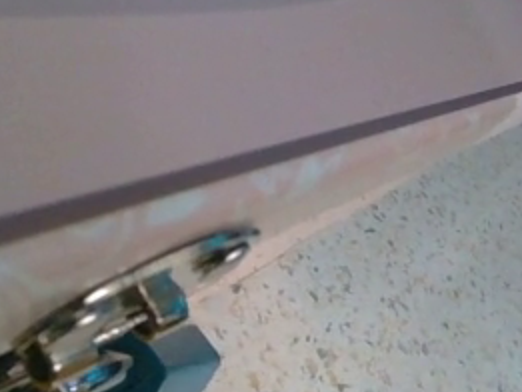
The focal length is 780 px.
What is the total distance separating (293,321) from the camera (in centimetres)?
18.7

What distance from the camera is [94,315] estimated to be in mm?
75

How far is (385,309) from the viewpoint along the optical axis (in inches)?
8.50

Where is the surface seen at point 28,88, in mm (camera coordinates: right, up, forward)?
(-19, 9, 65)

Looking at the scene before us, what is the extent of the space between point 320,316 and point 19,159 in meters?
0.142

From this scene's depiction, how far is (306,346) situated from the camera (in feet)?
0.610

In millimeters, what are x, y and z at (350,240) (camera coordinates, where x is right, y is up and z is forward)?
(26, -13, 222)

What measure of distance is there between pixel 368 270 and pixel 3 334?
16.0 cm

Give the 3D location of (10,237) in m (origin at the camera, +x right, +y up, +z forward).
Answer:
(-0.018, -0.003, 0.058)

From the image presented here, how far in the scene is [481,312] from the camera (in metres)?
0.254

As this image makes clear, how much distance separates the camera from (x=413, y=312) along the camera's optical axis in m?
0.225

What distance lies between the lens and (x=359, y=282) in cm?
21.4

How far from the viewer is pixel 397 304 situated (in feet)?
0.728

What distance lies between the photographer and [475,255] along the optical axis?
272 mm
